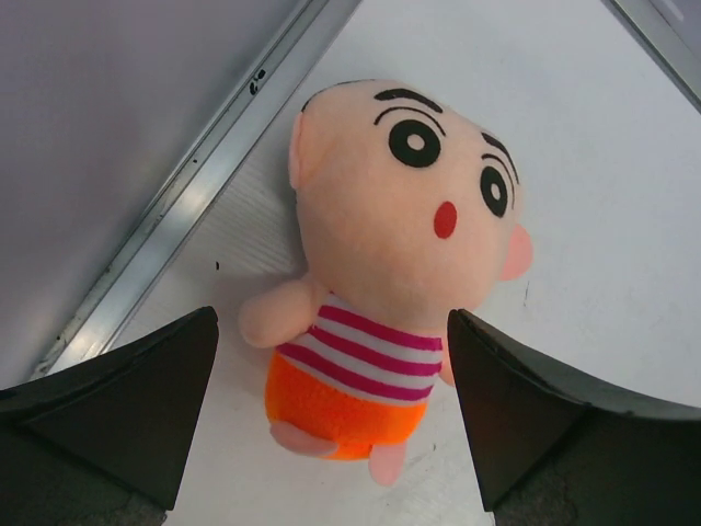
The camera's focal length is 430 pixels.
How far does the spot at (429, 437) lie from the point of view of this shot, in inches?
10.7in
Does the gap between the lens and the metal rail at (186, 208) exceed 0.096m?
yes
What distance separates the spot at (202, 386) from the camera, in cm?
13.3cm
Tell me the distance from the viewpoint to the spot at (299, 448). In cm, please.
17.8cm
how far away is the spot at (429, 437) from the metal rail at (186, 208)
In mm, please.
203mm
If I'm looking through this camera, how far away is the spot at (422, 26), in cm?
25.5cm
